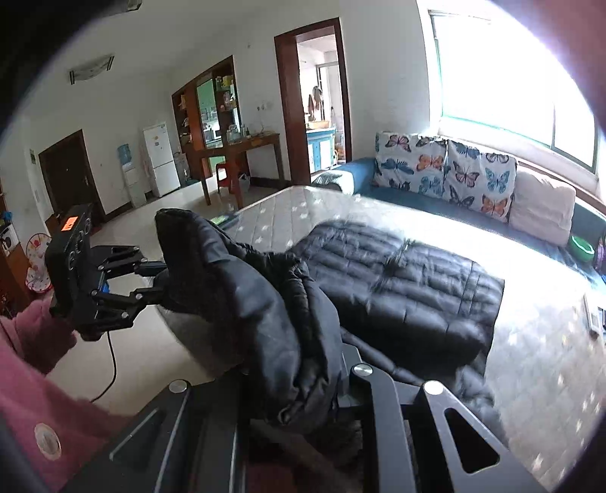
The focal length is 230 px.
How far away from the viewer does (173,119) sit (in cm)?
309.6

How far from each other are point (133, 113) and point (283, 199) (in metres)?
4.004

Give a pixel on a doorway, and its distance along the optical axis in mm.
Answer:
(314, 99), 3023 mm

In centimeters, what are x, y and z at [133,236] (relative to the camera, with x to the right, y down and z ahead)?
(-200.5, -30.6, 219.1)

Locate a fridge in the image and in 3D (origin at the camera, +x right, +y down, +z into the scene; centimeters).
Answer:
(161, 159), at (-230.8, -164.7, 297.9)

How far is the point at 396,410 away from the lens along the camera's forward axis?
0.057 metres

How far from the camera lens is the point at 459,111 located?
65.87 inches

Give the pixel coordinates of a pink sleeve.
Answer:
[34,341]

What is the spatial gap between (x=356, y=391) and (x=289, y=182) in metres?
2.956

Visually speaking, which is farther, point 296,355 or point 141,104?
point 141,104

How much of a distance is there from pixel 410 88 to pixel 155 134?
356.5cm

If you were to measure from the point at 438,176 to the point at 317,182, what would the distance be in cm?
91.6

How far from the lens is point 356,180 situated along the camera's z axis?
1.595 metres

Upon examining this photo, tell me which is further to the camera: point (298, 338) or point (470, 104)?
point (470, 104)

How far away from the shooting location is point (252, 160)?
9.236 feet

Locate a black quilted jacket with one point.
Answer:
(398, 280)

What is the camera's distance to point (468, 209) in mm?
1381

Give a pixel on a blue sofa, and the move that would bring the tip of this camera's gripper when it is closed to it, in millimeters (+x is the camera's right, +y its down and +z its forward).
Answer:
(356, 175), offset (373, -670, 1458)

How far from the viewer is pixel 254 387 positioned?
7.5 cm

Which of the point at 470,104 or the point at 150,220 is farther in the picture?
the point at 150,220

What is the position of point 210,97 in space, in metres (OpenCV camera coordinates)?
(-1.430, -2.497, 2.672)

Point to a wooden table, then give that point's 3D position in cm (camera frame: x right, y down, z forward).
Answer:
(242, 148), at (-67.6, -123.5, 226.1)

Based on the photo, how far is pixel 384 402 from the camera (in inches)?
2.41
